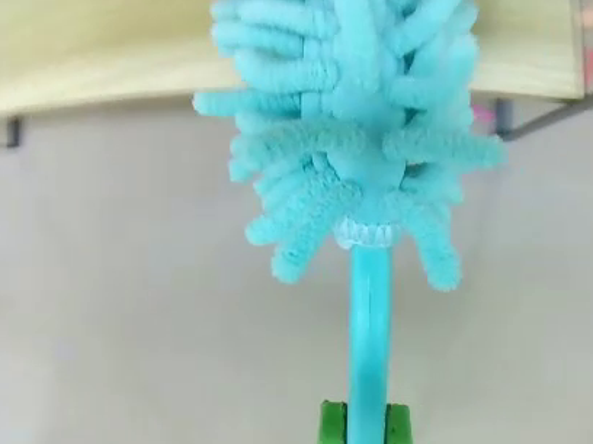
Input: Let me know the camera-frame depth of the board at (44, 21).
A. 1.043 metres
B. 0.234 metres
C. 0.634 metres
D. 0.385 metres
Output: B
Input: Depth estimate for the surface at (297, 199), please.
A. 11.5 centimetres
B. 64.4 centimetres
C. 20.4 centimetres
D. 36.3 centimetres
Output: A
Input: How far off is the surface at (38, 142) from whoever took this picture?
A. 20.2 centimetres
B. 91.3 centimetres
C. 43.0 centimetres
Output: C
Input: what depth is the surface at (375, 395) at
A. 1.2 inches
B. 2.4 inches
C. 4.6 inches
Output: C
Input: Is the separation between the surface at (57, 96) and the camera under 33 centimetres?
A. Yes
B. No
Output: A
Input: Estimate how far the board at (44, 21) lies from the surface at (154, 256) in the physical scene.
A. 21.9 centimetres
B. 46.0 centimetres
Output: A
